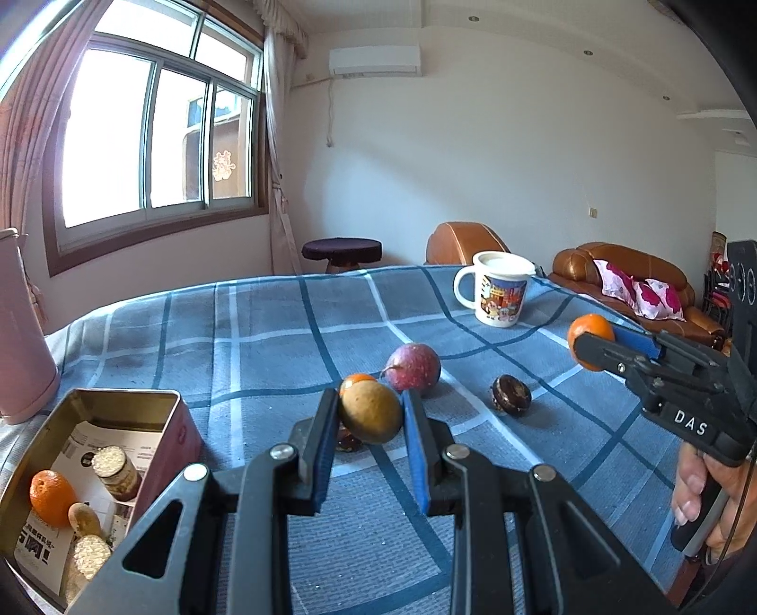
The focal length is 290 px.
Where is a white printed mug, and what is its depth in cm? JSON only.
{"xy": [503, 274], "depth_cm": 36.7}
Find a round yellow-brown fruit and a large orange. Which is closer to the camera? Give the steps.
Round yellow-brown fruit: pixel (369, 408), depth ≈ 10.6 cm
Large orange: pixel (590, 323), depth ≈ 14.7 cm
Compare the depths: 10.6 < 14.7
Answer: round yellow-brown fruit
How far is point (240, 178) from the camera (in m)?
1.894
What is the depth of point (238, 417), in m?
0.224
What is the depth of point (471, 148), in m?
2.009
